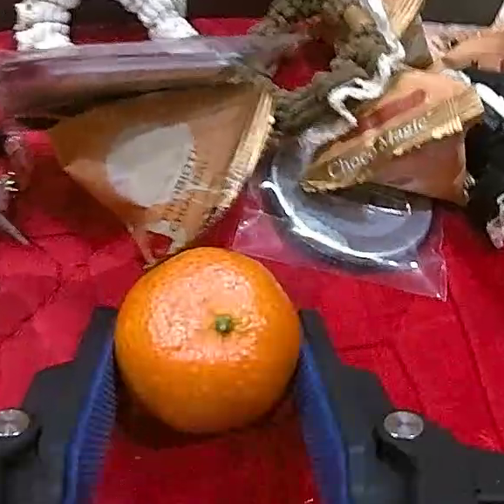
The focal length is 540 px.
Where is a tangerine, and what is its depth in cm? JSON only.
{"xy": [199, 363], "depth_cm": 9.2}
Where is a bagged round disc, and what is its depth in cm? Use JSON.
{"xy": [347, 223], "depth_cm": 15.4}
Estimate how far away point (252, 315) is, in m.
0.10
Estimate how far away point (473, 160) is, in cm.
15.4
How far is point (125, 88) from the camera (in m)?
0.12
